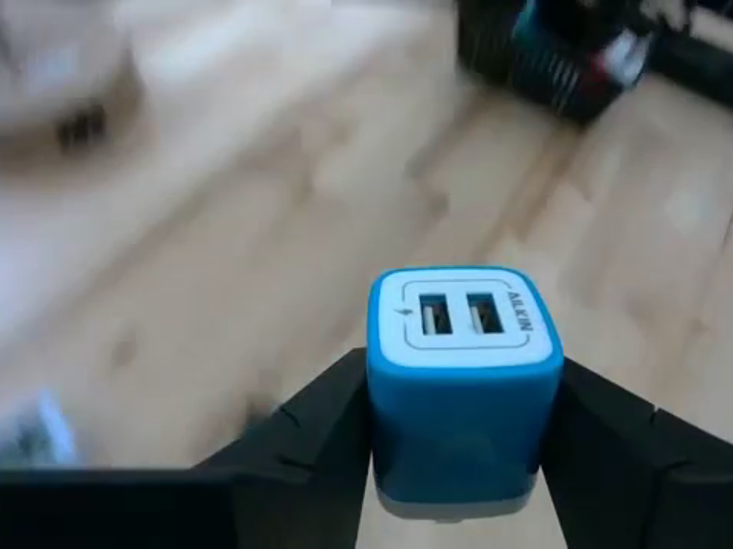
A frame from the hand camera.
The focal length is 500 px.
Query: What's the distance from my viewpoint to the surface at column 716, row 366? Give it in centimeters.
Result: 28.1 centimeters.
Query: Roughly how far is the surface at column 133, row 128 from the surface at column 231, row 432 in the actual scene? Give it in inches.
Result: 8.7 inches.
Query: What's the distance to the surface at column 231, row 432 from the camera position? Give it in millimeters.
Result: 236 millimeters.
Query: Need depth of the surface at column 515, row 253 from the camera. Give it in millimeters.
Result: 314 millimeters.
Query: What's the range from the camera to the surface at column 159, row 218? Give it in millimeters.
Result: 302 millimeters.
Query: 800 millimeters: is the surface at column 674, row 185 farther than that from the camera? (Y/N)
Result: N.
